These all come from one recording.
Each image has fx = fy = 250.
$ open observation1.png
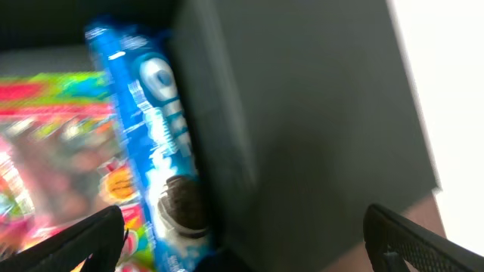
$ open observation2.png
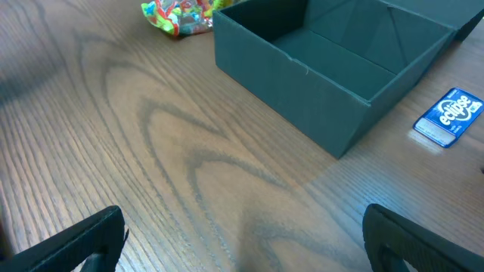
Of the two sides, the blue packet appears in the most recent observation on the right.
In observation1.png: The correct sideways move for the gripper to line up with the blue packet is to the left.
